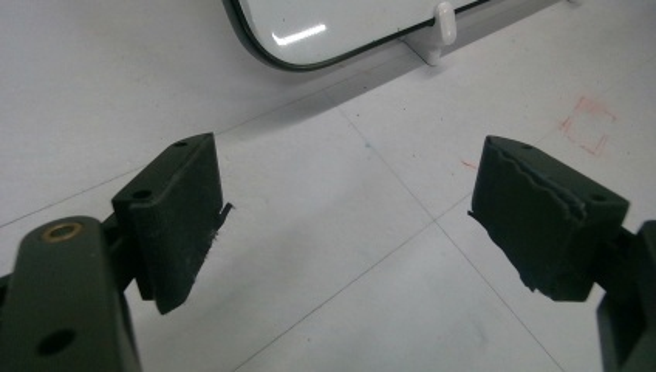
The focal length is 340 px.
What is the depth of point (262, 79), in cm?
18.7
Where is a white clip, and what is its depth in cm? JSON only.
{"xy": [427, 41], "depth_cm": 20.3}
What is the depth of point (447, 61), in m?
0.220
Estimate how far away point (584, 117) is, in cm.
21.5
